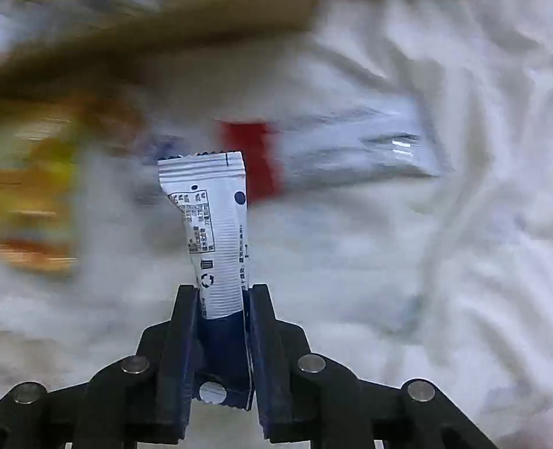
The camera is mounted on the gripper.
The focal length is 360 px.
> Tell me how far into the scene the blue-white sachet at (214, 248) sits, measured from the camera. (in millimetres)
109
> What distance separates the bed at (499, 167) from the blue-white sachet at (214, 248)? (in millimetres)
139
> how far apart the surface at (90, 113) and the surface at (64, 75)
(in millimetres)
28
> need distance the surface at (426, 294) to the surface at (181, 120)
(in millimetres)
152
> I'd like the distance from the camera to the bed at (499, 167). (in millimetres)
150
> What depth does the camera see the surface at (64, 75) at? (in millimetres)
159
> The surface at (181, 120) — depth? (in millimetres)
180
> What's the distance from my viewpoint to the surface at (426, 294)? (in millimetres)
159
